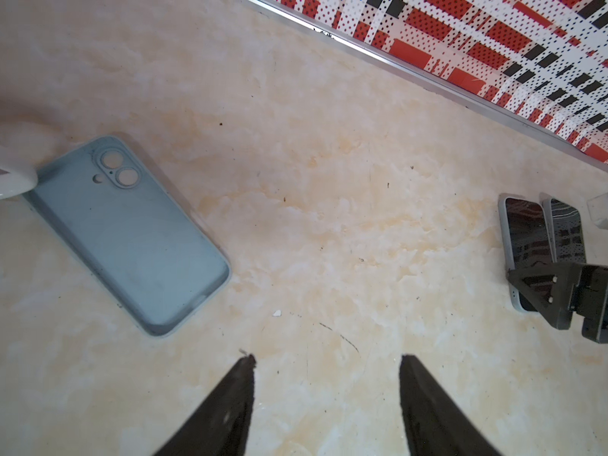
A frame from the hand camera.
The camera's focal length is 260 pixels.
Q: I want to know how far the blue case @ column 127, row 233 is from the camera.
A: 21.8 centimeters, roughly.
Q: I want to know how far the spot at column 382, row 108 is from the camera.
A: 32.8 centimeters, roughly.
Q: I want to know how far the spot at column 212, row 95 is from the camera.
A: 26.9 centimeters, roughly.
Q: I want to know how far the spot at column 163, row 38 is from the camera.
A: 27.0 centimeters, roughly.
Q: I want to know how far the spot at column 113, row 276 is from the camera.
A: 20.9 centimeters, roughly.
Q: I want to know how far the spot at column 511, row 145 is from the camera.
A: 38.6 centimeters, roughly.
